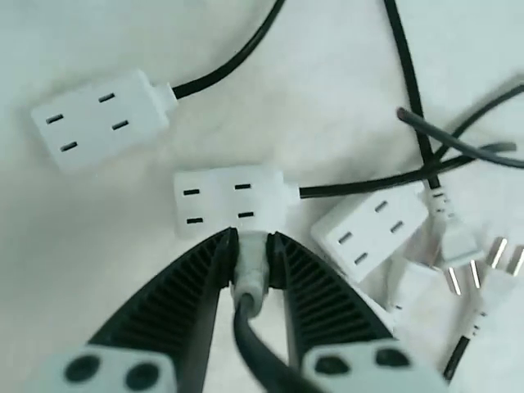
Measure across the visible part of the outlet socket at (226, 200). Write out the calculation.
Real span ≈ 5.4 cm
Edge pixels: (175, 203), (299, 197)
Span in the image = √((299 − 175)² + (203 − 197)²) = 124 px
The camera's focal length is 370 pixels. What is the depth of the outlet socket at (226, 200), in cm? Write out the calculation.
Depth = focal length × real span ÷ span in the image = 370 × 5.4 ÷ 124 = 16.1 cm
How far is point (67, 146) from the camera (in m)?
0.147
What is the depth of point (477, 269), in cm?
19.1
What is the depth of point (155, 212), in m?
0.172
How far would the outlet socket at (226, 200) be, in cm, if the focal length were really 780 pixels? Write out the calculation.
Depth = focal length × real span ÷ span in the image = 780 × 5.4 ÷ 124 = 34.0 cm
